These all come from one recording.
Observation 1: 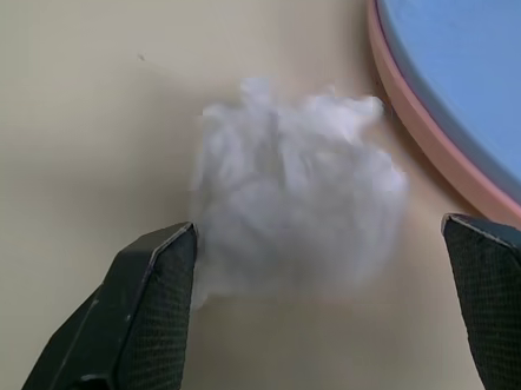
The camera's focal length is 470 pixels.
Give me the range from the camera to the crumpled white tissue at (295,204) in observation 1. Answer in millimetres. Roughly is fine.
100

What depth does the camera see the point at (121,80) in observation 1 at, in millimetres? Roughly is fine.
154

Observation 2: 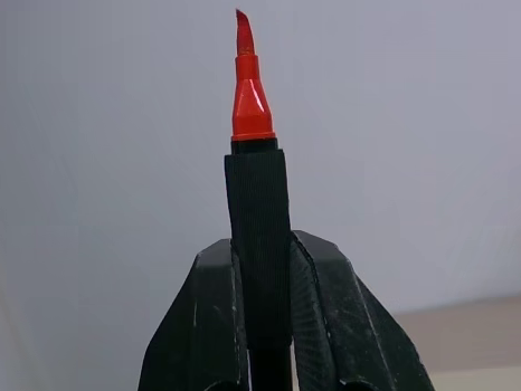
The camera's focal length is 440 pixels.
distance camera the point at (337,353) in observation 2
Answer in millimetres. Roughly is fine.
62

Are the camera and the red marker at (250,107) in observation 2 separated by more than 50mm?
yes

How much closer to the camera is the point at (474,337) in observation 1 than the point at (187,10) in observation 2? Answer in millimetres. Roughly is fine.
698

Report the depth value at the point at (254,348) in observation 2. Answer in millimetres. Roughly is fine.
92

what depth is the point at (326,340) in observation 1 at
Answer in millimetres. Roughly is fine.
107

